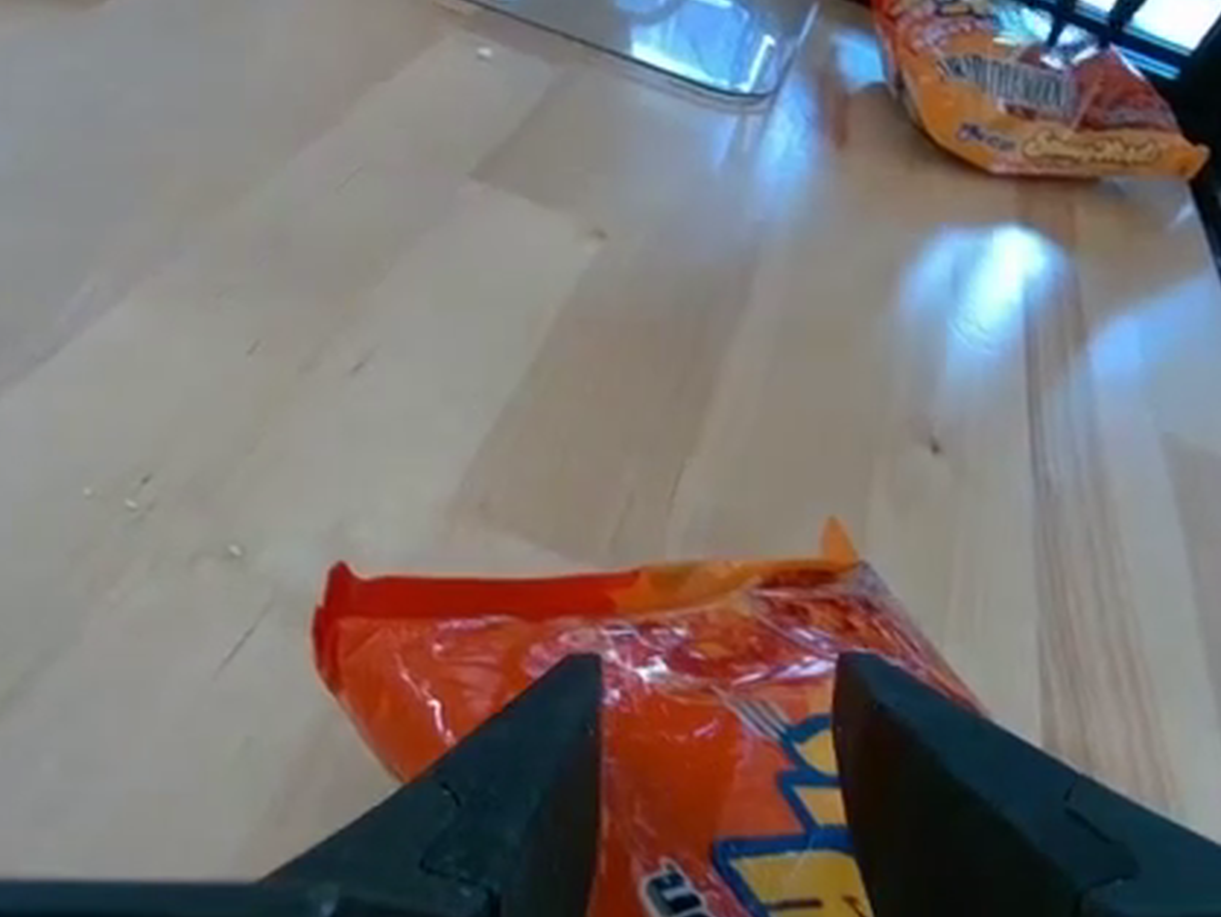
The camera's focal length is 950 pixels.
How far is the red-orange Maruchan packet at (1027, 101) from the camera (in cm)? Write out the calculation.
Physical size ≈ 5.9 cm
Edges: (998, 169), (1051, 49)
Apparent size = √((1051 − 998)² + (169 − 49)²) = 131 px
Depth = focal length × physical size / apparent size = 950 × 5.9 / 131 = 42.8 cm
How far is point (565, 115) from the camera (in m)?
0.348
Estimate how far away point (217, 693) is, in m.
0.171
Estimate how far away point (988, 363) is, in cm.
31.2
